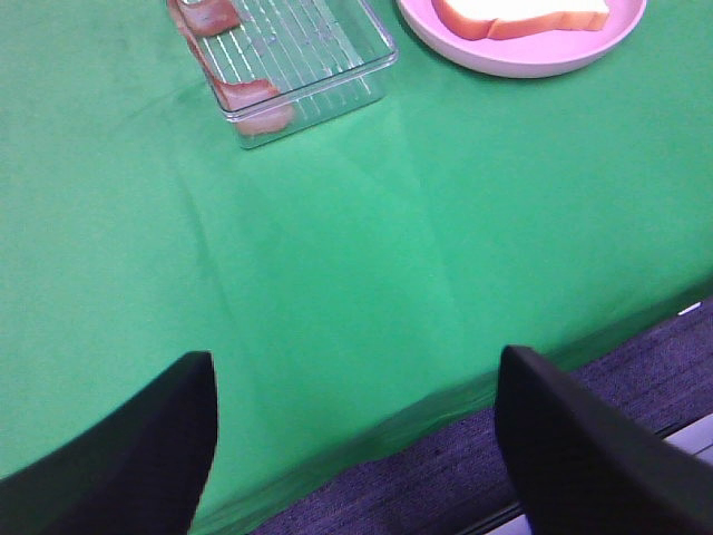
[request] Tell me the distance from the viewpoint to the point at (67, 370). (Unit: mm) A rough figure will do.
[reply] 343 millimeters
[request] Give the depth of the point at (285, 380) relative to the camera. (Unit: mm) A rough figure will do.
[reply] 342 millimeters
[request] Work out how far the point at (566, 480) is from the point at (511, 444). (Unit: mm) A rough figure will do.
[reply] 23 millimeters
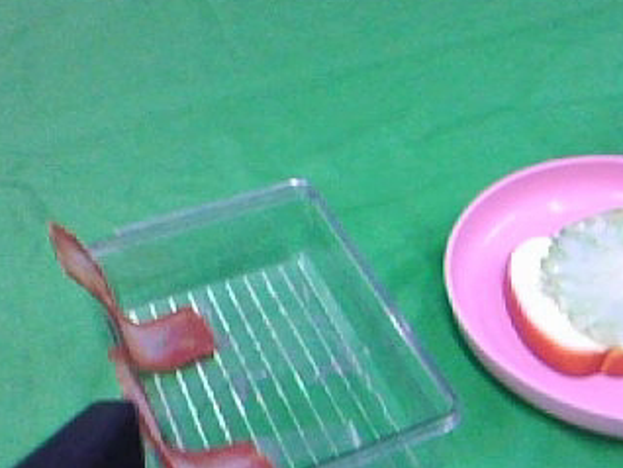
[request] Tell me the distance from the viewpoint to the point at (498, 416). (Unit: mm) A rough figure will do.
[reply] 489 millimeters
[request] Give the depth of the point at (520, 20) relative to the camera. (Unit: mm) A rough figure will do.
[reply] 794 millimeters
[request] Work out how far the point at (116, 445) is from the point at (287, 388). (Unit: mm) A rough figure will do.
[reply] 402 millimeters
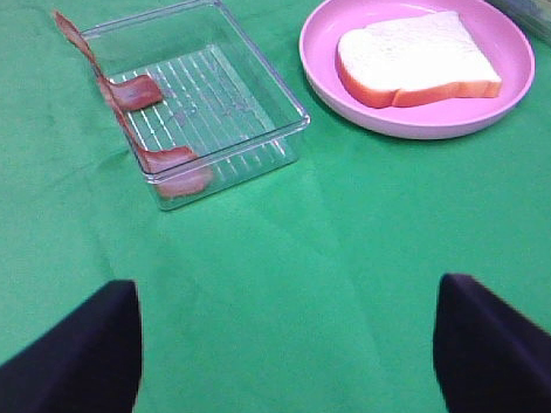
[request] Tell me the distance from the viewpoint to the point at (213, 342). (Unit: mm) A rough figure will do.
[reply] 382 millimeters
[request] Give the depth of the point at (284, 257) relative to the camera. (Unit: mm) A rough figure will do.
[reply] 420 millimeters
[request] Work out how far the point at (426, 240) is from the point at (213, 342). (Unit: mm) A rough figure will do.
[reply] 170 millimeters
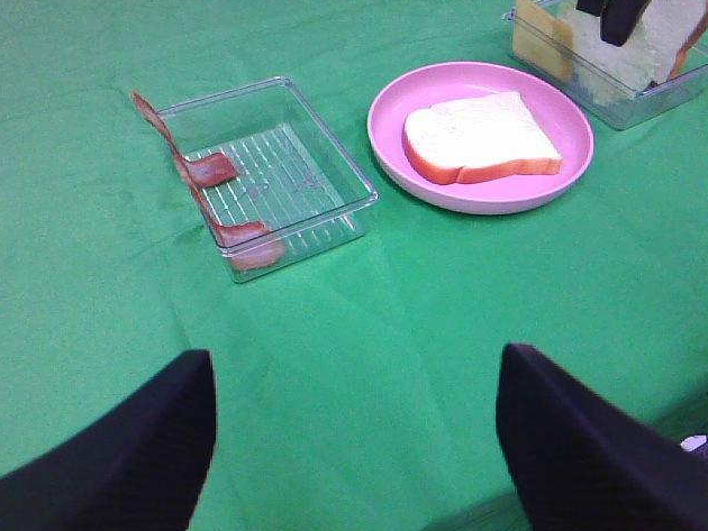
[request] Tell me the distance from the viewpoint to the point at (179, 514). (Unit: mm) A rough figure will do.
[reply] 101 millimeters
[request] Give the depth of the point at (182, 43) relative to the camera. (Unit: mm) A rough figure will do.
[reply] 666 millimeters
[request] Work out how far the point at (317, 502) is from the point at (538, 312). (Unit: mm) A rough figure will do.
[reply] 214 millimeters
